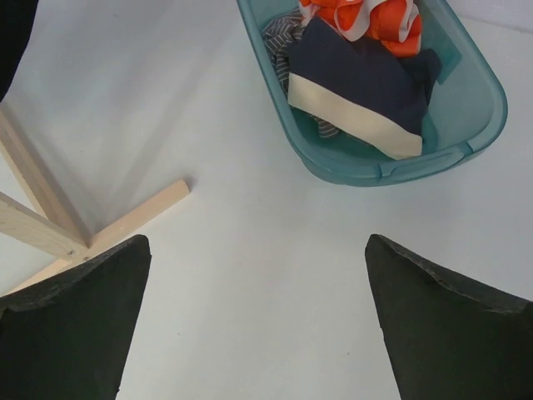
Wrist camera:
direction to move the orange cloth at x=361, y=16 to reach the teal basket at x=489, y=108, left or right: right
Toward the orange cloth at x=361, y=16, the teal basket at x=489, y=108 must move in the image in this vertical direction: up.
